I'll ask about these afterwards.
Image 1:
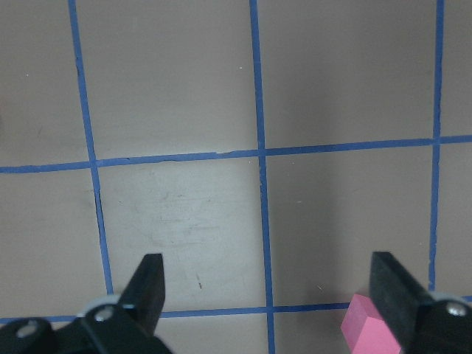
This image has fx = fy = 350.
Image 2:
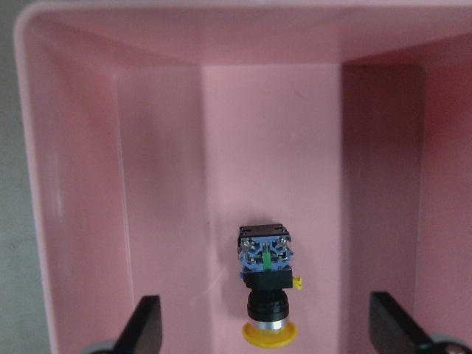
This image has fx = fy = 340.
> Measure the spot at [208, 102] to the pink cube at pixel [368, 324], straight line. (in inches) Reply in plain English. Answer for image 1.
About 14.3 inches.
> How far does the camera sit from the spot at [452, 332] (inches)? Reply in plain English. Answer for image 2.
It's 9.1 inches away.
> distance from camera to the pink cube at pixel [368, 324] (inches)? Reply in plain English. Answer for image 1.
I'd estimate 17.7 inches.
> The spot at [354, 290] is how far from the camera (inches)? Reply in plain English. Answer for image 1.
It's 20.1 inches away.
